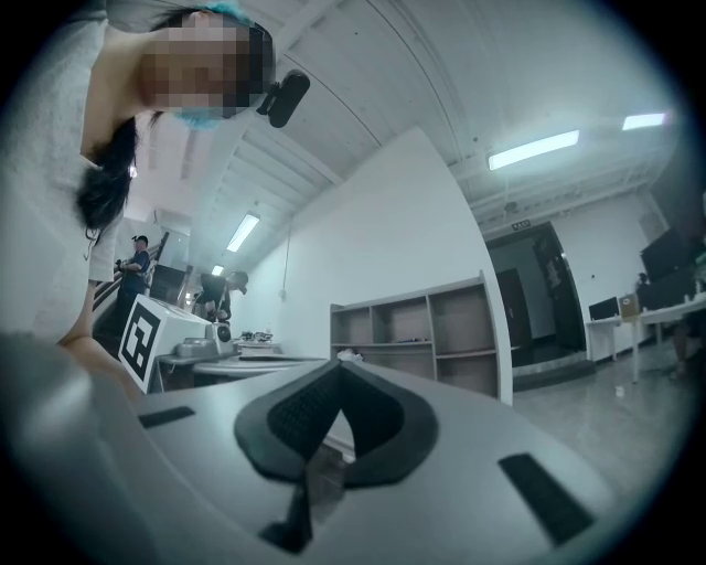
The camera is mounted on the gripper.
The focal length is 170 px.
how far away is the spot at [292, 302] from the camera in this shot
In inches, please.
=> 68.2 inches.
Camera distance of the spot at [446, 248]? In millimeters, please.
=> 848 millimeters.
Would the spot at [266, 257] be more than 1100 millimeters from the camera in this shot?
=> Yes.
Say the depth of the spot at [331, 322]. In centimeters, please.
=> 106.4 centimeters.
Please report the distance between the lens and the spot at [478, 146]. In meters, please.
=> 1.303 meters.
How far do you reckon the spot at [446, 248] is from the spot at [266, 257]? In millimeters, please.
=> 2674 millimeters.
